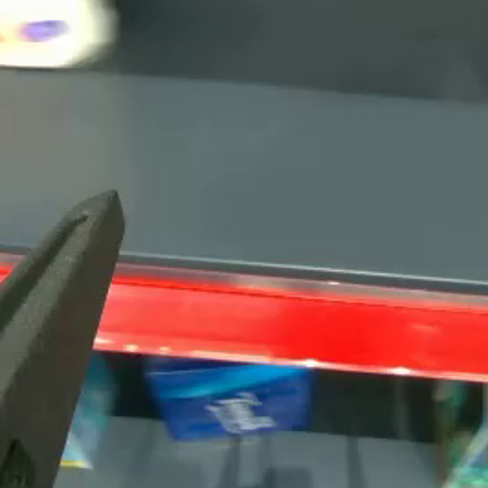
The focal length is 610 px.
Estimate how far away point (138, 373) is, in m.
0.699
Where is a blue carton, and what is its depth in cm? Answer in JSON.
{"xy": [222, 399], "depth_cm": 58.0}
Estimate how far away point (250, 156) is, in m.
0.328
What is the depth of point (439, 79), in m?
0.380
